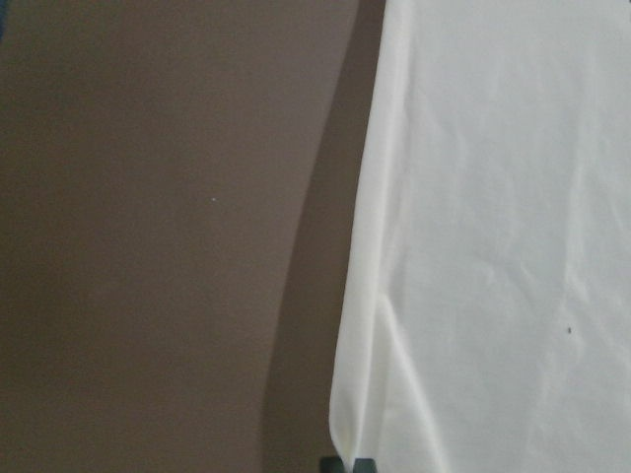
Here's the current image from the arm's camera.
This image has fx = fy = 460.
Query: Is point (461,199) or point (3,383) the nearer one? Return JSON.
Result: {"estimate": "point (3,383)"}
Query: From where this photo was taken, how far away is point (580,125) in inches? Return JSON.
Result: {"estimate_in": 9.1}
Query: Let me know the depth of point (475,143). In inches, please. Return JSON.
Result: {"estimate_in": 8.4}
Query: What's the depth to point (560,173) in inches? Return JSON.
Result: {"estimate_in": 8.8}
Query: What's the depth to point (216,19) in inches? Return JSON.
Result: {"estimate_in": 7.5}
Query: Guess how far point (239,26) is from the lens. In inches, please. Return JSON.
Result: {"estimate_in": 7.6}
